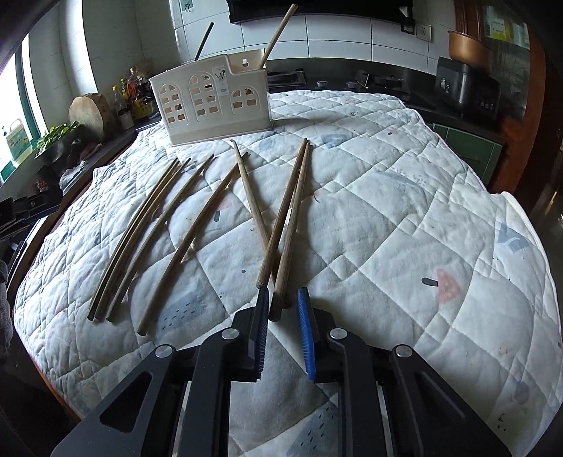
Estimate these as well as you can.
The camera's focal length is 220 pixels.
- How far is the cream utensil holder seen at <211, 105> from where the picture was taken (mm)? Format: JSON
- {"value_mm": 284}
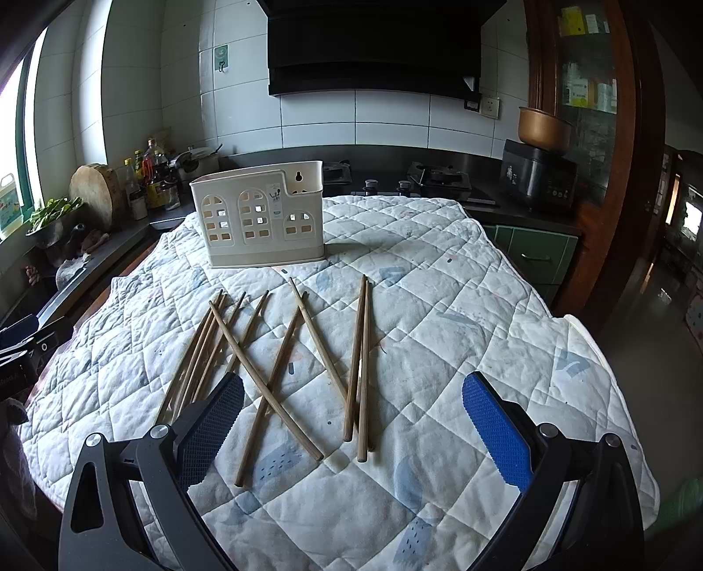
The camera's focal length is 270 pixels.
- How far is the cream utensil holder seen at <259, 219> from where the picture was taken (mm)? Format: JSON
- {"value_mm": 360}
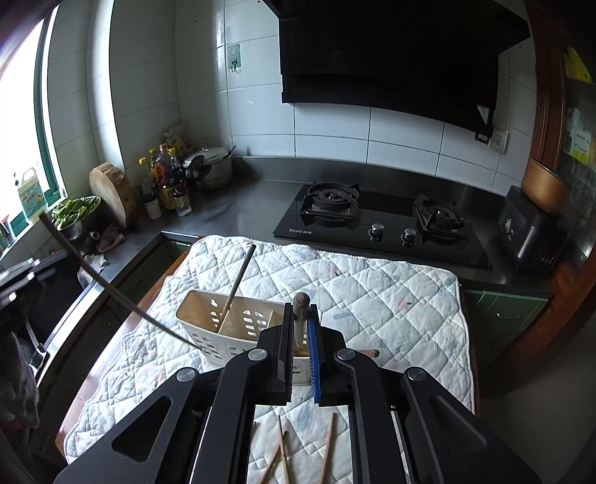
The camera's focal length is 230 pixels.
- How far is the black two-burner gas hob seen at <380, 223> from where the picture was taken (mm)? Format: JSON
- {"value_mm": 696}
